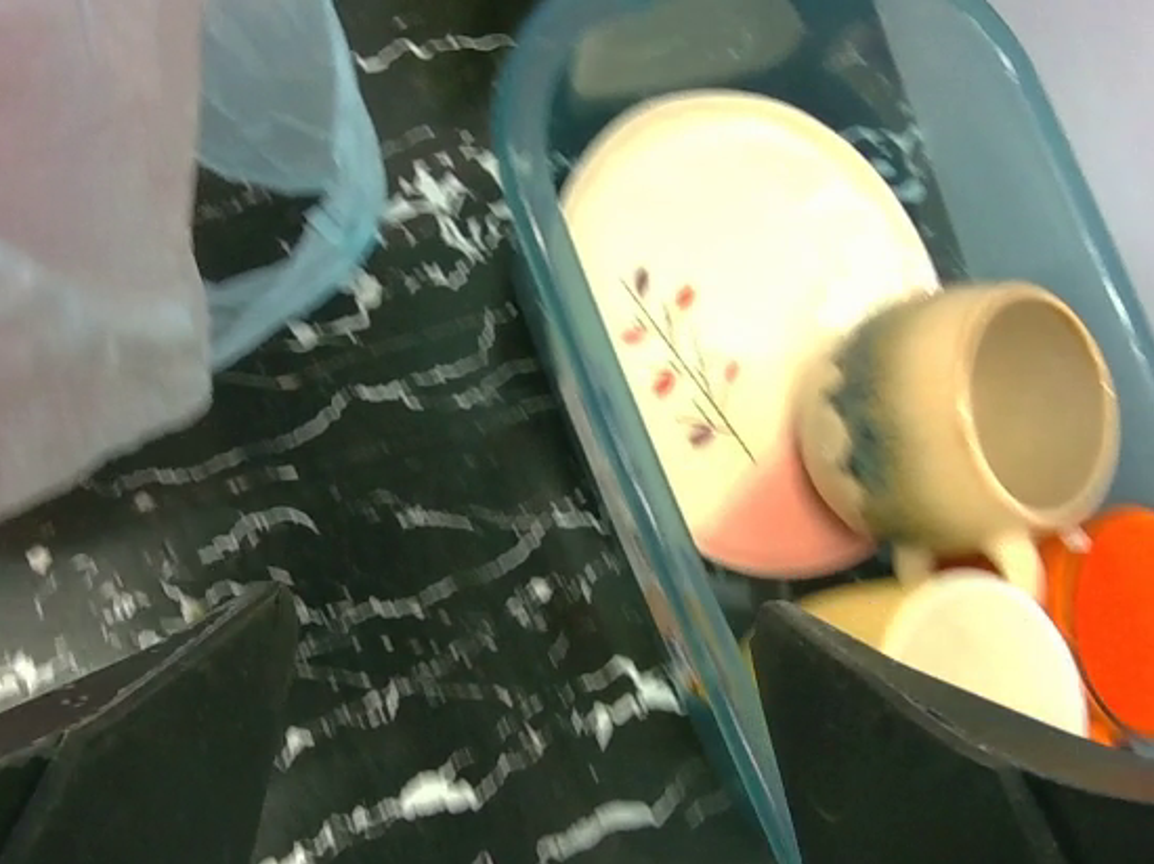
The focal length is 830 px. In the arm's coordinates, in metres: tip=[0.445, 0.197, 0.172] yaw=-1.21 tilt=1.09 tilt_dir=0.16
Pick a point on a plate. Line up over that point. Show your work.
Plate: at (737, 235)
Going straight down, the gripper lands at: (358, 643)
Offset right in the picture ≈ 0.153 m
Offset up in the picture ≈ 0.173 m
Picture right, in the arm's axes = (cos(yaw), sin(yaw)) = (cos(-1.21), sin(-1.21)) = (0.353, -0.936)
Picture up, in the arm's axes = (-sin(yaw), cos(yaw)) = (0.936, 0.353)
Move = offset right × picture right + offset up × picture up = 0.153 × (0.353, -0.936) + 0.173 × (0.936, 0.353) = (0.216, -0.082) m
New position = tip + move = (0.445, 0.197) + (0.216, -0.082) = (0.661, 0.115) m
Length of the move = √(0.216² + (-0.082)²) = 0.231 m
Lined up before the move (within 0.02 m)? 0.231 ≥ 0.02, so no
